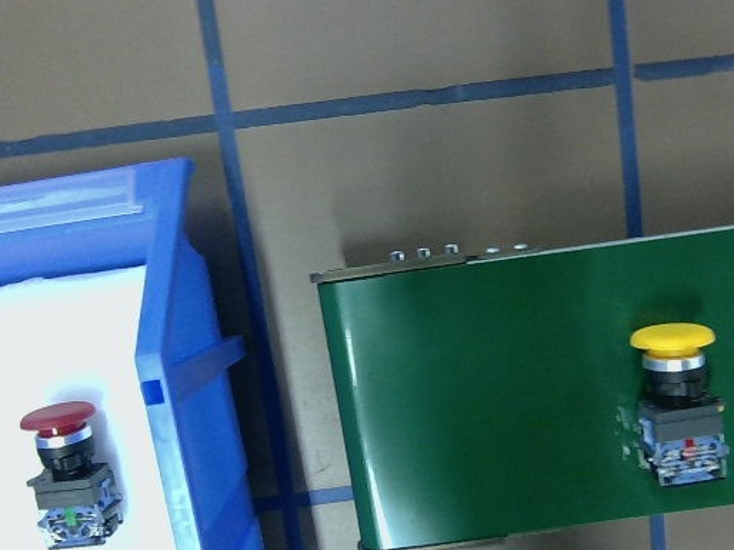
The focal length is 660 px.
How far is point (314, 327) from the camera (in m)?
0.414
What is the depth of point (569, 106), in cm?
39.7
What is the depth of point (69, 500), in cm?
36.6
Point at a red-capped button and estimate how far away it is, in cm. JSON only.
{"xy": [66, 417], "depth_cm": 36.1}
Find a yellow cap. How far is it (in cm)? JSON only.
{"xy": [669, 342], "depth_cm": 33.2}
